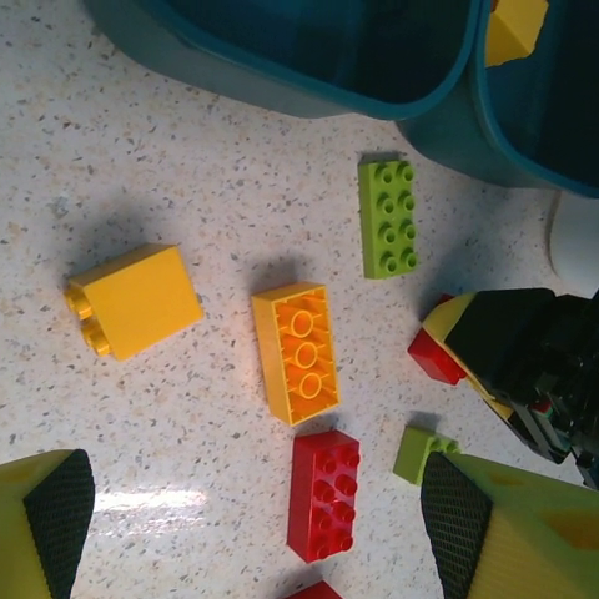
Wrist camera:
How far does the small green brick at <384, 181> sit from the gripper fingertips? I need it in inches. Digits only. 8.2
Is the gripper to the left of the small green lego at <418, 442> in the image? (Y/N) Y.
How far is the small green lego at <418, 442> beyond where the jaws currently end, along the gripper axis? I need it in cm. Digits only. 16.2
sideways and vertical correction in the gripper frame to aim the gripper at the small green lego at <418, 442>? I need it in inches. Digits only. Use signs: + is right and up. [3.9, -5.6]
